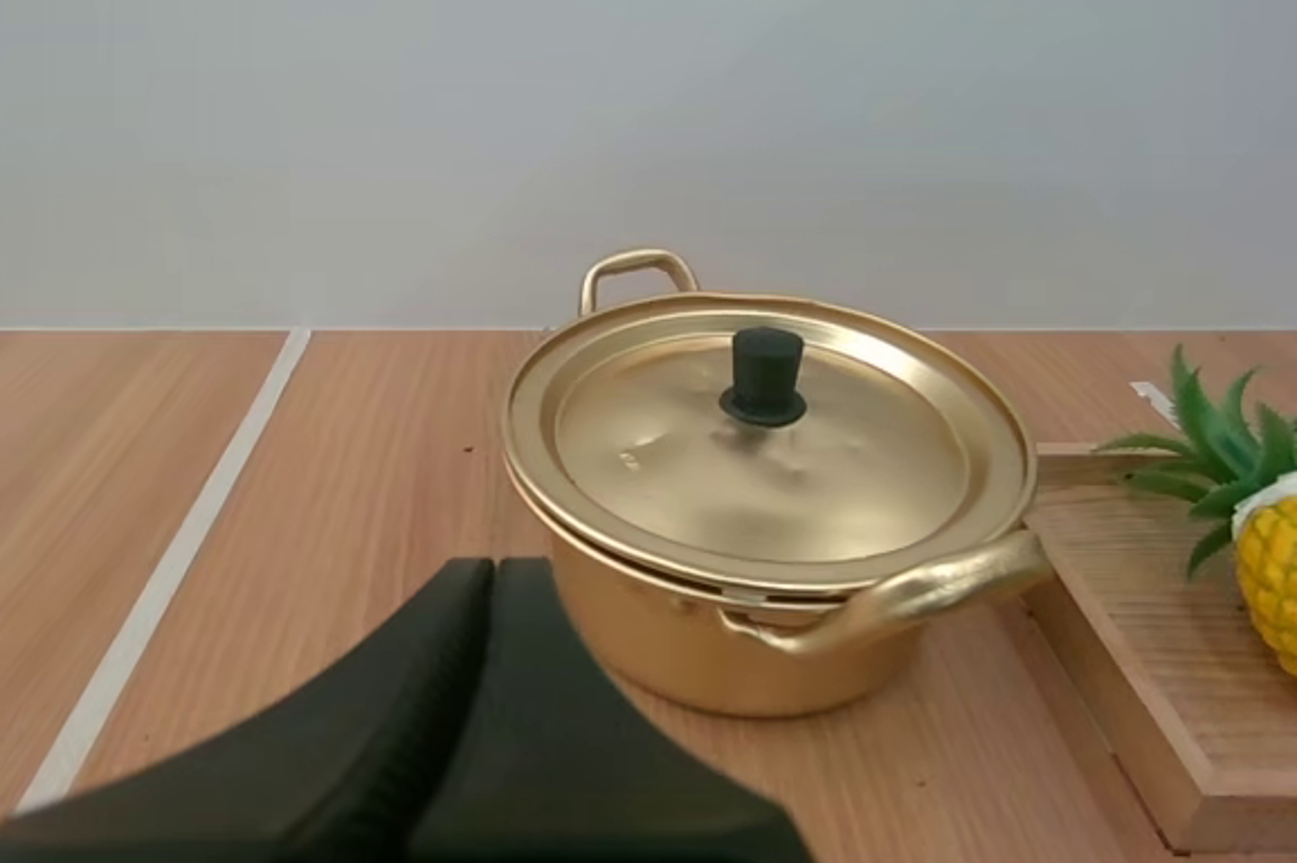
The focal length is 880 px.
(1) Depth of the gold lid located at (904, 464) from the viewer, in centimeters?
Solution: 27.0 centimeters
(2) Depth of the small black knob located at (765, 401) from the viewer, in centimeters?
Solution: 27.8 centimeters
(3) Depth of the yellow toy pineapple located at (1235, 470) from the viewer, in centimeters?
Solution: 30.5 centimeters
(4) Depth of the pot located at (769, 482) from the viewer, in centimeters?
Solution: 25.8 centimeters
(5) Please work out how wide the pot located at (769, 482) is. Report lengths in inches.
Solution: 6.2 inches
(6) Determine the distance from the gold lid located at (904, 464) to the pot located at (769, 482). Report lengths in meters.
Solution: 0.046 meters
